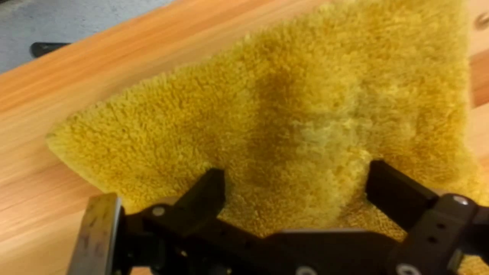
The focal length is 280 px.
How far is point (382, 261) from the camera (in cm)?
8.3
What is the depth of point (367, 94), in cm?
13.9
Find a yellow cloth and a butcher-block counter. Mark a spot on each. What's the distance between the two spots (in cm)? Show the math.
Yellow cloth: pixel (274, 126), depth ≈ 13.9 cm
Butcher-block counter: pixel (153, 46), depth ≈ 13.1 cm
Gap across the image ≈ 6.9 cm
Depth gap = 13.9 - 13.1 = 0.8 cm
Straight-line distance = √(gap across the image² + depth gap²) = √(6.9² + 0.8²) = 6.9 cm
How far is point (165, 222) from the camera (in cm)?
10.7
